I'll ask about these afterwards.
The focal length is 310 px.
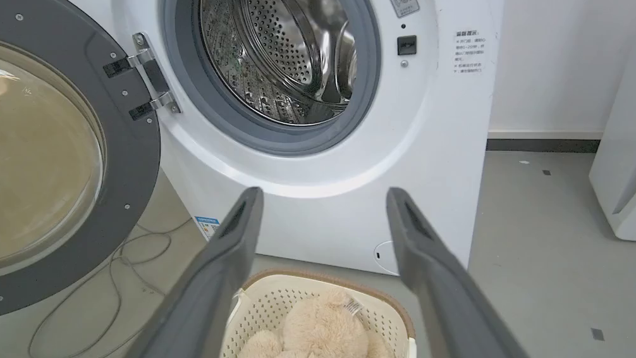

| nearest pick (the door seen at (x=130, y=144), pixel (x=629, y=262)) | the door seen at (x=130, y=144) |
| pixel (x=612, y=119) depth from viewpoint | 25.0 in |
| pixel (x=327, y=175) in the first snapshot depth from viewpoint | 21.5 in |
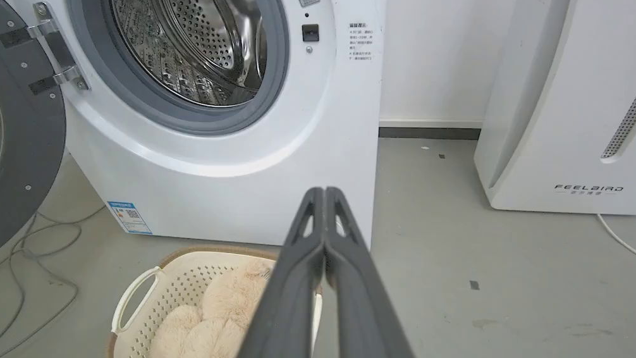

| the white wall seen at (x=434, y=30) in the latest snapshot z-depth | 32.6 in |
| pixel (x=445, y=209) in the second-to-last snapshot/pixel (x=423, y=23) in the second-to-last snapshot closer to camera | pixel (x=423, y=23) in the second-to-last snapshot |
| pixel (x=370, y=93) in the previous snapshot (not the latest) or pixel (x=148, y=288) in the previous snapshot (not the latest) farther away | pixel (x=148, y=288) in the previous snapshot (not the latest) |
